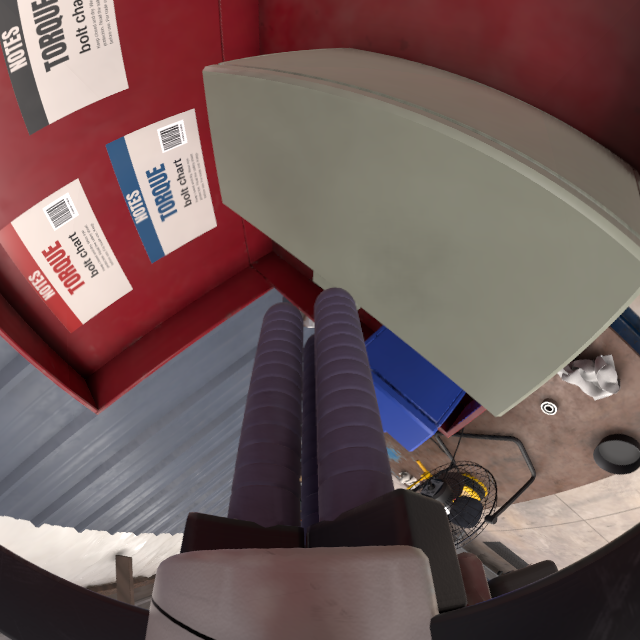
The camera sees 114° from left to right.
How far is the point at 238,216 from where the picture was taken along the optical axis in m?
0.46

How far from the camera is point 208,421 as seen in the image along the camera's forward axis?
0.99m

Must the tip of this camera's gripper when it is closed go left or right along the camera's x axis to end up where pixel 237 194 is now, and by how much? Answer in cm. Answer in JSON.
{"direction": "left", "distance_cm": 5.9}

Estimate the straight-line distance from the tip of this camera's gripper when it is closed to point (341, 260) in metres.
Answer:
0.05

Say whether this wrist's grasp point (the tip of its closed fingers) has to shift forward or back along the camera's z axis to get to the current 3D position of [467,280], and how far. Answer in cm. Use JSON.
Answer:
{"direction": "back", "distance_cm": 1.9}

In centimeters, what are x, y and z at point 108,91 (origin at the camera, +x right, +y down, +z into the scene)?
(-20.7, -22.4, 21.1)

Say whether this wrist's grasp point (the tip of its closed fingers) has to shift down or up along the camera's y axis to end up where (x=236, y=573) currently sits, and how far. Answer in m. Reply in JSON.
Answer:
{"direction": "down", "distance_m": 0.034}

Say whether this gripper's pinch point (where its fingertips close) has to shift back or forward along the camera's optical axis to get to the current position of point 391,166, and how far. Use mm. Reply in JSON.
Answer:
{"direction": "back", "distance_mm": 24}

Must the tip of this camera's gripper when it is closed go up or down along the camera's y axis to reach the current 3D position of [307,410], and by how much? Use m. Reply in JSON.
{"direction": "down", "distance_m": 0.032}

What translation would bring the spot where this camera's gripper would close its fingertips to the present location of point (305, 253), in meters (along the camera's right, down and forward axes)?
(-0.006, -0.041, 0.063)

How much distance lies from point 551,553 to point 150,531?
471.3cm

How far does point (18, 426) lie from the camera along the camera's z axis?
408 mm

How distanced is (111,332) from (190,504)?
1.41 meters

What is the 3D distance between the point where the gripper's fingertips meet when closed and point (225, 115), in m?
0.15

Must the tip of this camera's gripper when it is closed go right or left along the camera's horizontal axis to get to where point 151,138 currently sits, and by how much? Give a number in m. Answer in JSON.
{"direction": "left", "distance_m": 0.183}

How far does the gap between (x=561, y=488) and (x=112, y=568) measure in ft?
7.44

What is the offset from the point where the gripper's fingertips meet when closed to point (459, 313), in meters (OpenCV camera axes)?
(0.065, -0.002, -0.006)

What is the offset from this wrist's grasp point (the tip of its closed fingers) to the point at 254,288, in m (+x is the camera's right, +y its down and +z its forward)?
(-0.104, -0.050, 0.378)

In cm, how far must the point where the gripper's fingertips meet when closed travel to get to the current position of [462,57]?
22.3

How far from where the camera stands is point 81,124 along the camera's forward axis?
213mm
